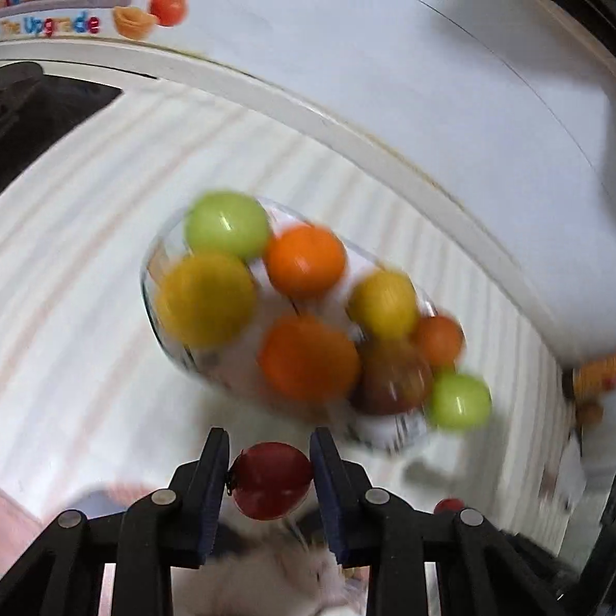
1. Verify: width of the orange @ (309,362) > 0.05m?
Yes.
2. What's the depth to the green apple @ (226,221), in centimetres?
Roughly 20.0cm from the viewpoint.
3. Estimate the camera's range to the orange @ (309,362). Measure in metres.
I'd estimate 0.191m.
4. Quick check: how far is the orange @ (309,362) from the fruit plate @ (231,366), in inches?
Estimated: 2.3in.
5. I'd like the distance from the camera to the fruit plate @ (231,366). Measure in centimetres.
Looks like 22.3cm.
